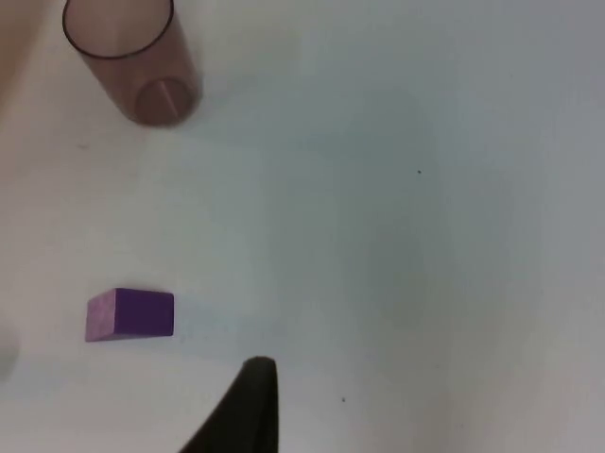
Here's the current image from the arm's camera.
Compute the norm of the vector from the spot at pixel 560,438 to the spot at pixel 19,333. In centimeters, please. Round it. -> Approx. 36 centimeters
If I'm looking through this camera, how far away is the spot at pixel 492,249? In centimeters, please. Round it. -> Approx. 40 centimeters
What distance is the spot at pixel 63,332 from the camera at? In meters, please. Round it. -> Approx. 0.39 meters
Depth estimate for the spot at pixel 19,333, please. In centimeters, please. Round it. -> Approx. 39 centimeters
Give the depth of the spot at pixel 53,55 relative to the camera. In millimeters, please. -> Approx. 470 millimeters
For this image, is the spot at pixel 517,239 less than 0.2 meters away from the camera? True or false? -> False
